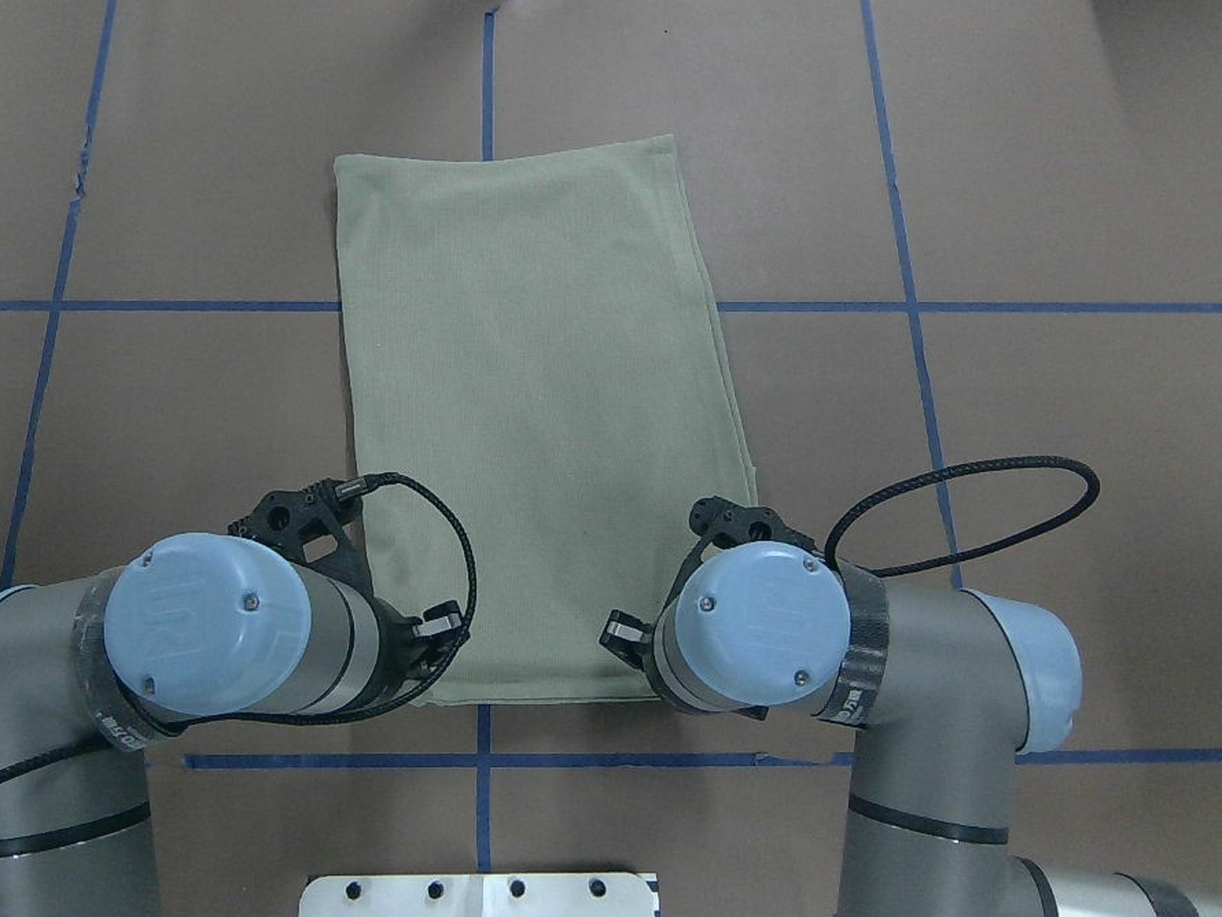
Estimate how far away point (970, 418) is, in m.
0.861
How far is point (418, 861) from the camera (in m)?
0.732
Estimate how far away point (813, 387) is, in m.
0.874
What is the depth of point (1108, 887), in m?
0.463
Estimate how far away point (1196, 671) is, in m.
0.789
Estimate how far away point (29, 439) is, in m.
0.849
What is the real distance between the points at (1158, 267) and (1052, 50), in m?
0.268
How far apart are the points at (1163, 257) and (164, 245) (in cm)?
96.6
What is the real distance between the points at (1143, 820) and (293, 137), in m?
0.955
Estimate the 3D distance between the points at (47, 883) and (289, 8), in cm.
88.2
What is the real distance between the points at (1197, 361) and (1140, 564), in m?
0.214
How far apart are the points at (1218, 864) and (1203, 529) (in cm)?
26.8
